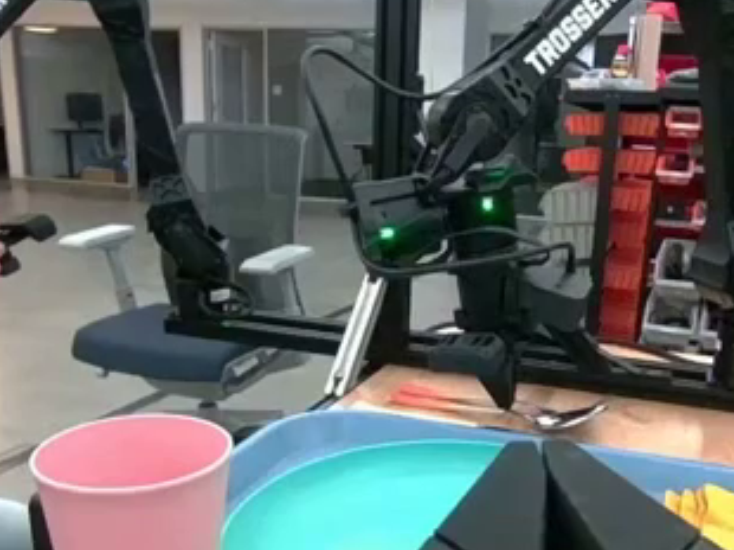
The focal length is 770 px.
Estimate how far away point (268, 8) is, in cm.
467.9
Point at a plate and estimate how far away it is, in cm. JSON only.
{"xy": [332, 525], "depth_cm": 45.3}
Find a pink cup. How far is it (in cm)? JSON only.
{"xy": [91, 463], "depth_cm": 34.7}
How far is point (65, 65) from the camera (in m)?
4.622
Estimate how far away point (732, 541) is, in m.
0.465
